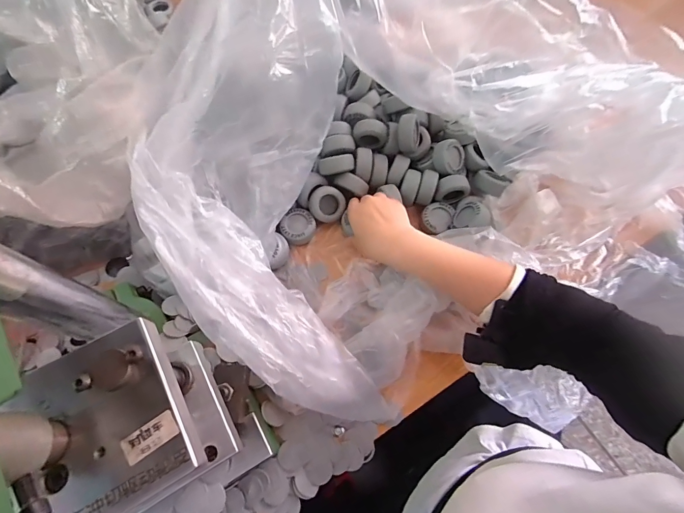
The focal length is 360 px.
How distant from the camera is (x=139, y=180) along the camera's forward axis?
32.8 cm

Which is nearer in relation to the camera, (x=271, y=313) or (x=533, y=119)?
(x=271, y=313)

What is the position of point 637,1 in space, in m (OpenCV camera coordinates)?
(0.649, -0.560, 0.795)

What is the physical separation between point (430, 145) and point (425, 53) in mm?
151

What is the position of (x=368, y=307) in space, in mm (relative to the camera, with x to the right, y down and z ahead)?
(35, 66, 470)

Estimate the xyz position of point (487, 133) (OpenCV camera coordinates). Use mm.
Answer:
(187, -158, 465)

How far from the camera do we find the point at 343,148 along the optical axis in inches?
20.15

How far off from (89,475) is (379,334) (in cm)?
27.5

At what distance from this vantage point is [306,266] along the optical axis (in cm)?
50.1

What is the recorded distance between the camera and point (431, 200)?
20.47 inches

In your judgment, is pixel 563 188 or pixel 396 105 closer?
pixel 563 188

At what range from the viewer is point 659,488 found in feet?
0.655

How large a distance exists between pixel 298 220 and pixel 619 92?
0.405 metres

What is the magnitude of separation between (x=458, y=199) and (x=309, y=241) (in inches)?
8.83

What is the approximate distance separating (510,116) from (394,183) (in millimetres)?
166

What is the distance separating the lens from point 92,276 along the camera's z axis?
19.96 inches

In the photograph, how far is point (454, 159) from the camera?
1.704 ft

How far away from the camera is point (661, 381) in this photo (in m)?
0.322

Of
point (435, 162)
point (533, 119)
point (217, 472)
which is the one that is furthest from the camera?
point (435, 162)

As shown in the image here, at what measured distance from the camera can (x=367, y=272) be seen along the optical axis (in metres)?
0.489

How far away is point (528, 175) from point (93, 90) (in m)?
0.507

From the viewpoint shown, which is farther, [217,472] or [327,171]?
[327,171]

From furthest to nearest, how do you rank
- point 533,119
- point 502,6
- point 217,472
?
point 533,119 → point 502,6 → point 217,472
